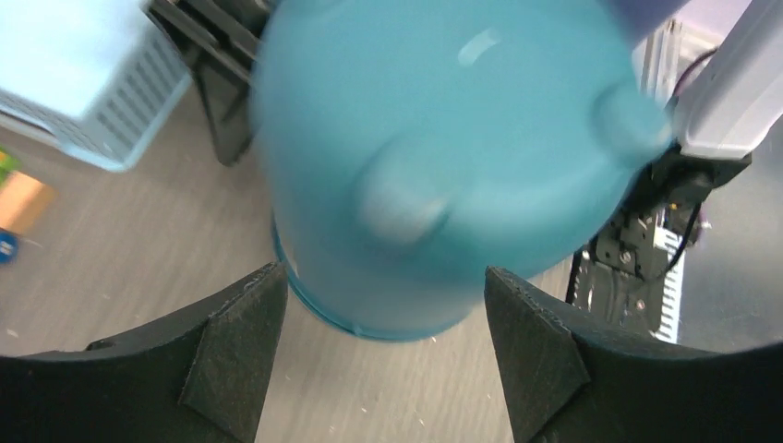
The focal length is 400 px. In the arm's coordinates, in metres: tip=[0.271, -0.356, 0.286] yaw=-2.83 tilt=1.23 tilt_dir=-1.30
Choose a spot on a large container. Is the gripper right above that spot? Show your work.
Large container: pixel (463, 133)
Where the gripper would land: (353, 333)
Error right in the image ≈ 0.025 m
Error up in the image ≈ 0.045 m
Image right, in the arm's axes = (cos(yaw), sin(yaw)) = (cos(-2.83), sin(-2.83)) = (-0.952, -0.307)
Image up, in the arm's axes = (-sin(yaw), cos(yaw)) = (0.307, -0.952)
Move = error right · image right + error up · image up = 0.025 · (-0.952, -0.307) + 0.045 · (0.307, -0.952) = (-0.010, -0.051) m
New position = tip + move = (0.271, -0.356) + (-0.010, -0.051) = (0.261, -0.407) m
Length of the move = √((-0.010)² + (-0.051)²) = 0.052 m
Lined up (within 0.02 m)? 0.052 ≥ 0.02, so no
